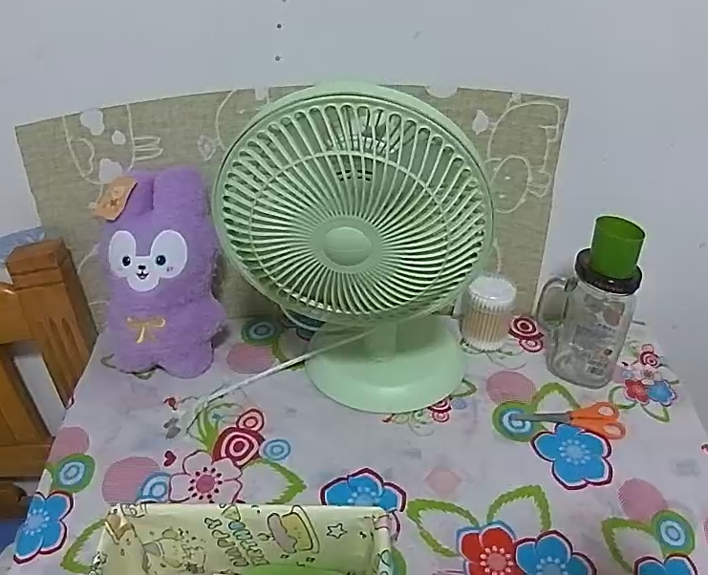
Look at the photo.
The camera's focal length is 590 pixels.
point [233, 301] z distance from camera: 72.2 centimetres
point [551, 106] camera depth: 60.5 centimetres
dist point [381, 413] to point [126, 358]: 29.5 centimetres
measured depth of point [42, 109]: 56.8 centimetres
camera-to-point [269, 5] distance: 53.8 centimetres
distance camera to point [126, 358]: 63.1 centimetres
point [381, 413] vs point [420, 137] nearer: point [420, 137]
